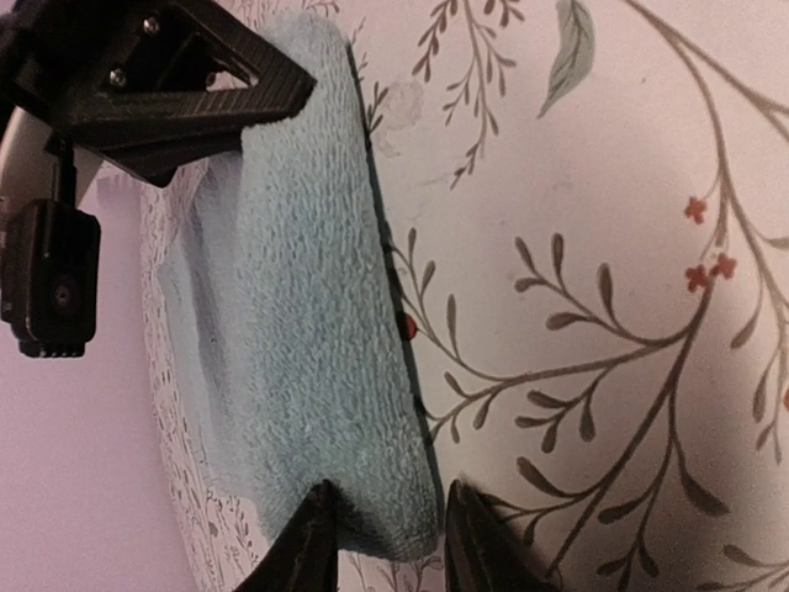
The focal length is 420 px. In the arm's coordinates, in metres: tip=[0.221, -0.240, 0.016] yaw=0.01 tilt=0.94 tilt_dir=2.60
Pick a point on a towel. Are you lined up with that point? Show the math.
Towel: pixel (291, 375)
Going straight down, the gripper lands at: (404, 497)
Error right in the image ≈ -0.028 m
Error up in the image ≈ 0.029 m
Image right, in the arm's axes = (cos(yaw), sin(yaw)) = (cos(0.01), sin(0.01)) = (1.000, 0.010)
Image up, in the arm's axes = (-sin(yaw), cos(yaw)) = (-0.010, 1.000)
Move = error right × image right + error up × image up = -0.028 × (1.000, 0.010) + 0.029 × (-0.010, 1.000) = (-0.028, 0.029) m
Goal = tip + move = (0.221, -0.240) + (-0.028, 0.029) = (0.193, -0.211) m
Length of the move = √((-0.028)² + 0.029²) = 0.040 m
Lined up (within 0.02 m)? 0.040 ≥ 0.02, so no
